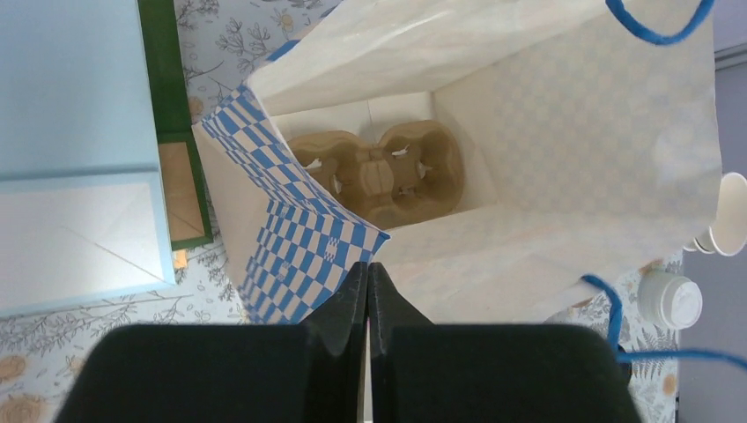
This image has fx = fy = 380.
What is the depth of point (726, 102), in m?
0.691
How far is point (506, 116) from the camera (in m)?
0.361
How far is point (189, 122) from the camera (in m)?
0.352
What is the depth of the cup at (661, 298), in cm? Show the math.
Actual size ≈ 9.9 cm
Opposite edges: (639, 293), (701, 309)
Size in pixels = √((701 − 639)² + (309 − 293)²) = 64 px
Distance = focal length × actual size ÷ size in pixels = 380 × 9.9 ÷ 64 = 58.8 cm
